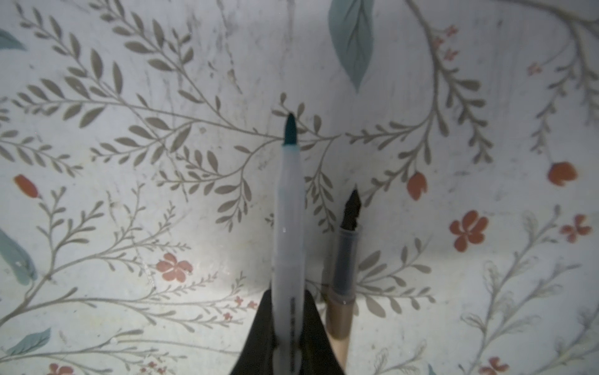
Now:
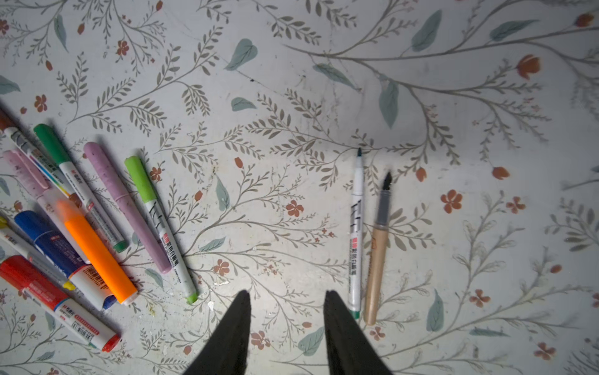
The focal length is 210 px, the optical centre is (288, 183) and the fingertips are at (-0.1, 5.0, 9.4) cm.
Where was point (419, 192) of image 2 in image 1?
[411, 220]
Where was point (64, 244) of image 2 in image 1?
out of view
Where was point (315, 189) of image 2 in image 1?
[209, 230]
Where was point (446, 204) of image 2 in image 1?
[458, 236]
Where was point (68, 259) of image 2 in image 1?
out of view
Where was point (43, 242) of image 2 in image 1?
out of view
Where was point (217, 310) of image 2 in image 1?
out of view
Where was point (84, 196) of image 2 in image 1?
out of view
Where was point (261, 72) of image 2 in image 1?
out of view
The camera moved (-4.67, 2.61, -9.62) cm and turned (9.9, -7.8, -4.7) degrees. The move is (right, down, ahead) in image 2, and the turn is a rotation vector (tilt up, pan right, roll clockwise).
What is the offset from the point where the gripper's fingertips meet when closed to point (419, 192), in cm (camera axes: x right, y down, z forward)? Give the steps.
Match in image 1: (411, 220)
Lens distortion: small
Corrected for the turn = (411, 220) rotated by (-9.9, 7.8, 4.7) degrees = (456, 278)
Shift in y = 278 - 192 = 86 px
Pixels from centre = 278 - 183 = 95 px
Depth = (focal length * move down - pixels from centre * move ahead) / shift = (210 * 2.61 - 95 * (-9.62)) / 86 = (548.1 - (-913.9)) / 86 = 1462 / 86 = 17.0 cm
Right of the camera = (x - centre x) * depth / focal length = (419 - 288) * 17.0 / 210 = 10.6 cm
Down from the camera = (y - centre y) * depth / focal length = (192 - 183) * 17.0 / 210 = 0.7 cm
From the fingertips = (right, down, depth) - fingertips = (10.6, 0.7, 17.0) - (-0.1, 5.0, 9.4) = (10.7, -4.3, 7.6) cm
If I closed now, would that point be between the fingertips? no
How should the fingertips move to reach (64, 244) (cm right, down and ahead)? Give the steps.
Match in image 1: out of view, so can't triangulate
Depth ~ 21.5 cm
Right of the camera ~ -23.0 cm
Down from the camera ~ 5.9 cm
From the fingertips = (right, down, depth) - fingertips = (-23.0, 5.9, 21.5) - (-0.1, 5.0, 9.4) = (-22.9, 0.9, 12.1) cm
If I closed now, would that point be between the fingertips? no
